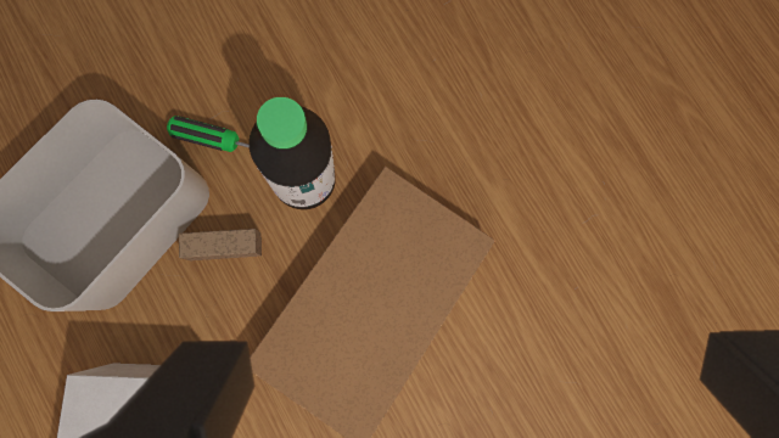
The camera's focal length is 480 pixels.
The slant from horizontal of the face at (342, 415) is 0 degrees.
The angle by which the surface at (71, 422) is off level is 0 degrees.
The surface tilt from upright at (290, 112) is 90 degrees.
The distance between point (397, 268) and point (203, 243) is 16.4 cm.
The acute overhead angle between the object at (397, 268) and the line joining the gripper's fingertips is 55 degrees.
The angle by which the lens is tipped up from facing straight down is 11 degrees.
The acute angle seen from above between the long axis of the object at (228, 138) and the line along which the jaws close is 15 degrees.
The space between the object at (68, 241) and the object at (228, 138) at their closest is 1.1 cm.
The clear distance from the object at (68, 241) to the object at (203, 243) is 0.9 cm.
